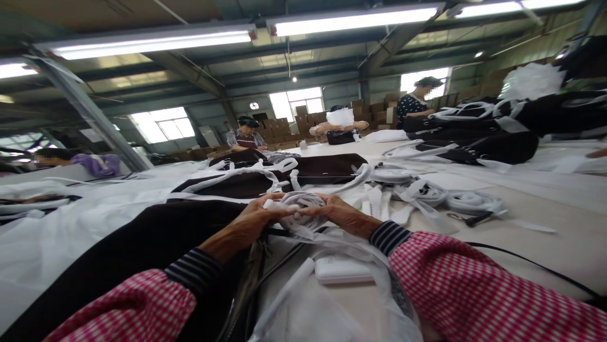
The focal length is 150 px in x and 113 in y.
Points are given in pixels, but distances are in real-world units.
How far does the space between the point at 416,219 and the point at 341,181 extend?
0.244 meters

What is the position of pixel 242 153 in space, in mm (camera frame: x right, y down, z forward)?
(-435, -145, 1032)

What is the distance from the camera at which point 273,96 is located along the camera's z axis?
5.425 m

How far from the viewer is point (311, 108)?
5248 millimetres

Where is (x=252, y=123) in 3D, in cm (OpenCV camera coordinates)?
(-57.0, -66.0, 160.9)

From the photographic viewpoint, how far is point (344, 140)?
142.9cm

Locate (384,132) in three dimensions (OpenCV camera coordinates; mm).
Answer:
(704, -434, 1300)

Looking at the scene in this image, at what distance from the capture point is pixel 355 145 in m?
1.284

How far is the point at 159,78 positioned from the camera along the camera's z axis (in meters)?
4.592

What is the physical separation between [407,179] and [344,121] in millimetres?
1211

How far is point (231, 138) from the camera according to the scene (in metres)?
1.599

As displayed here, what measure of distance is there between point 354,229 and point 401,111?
196.0cm

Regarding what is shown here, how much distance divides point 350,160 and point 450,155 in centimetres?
41.0

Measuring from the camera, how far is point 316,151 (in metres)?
1.371

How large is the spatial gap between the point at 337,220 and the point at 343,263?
0.278 feet

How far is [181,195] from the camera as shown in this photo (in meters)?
0.437

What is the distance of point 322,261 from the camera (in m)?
0.250

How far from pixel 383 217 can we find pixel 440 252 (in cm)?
14.1
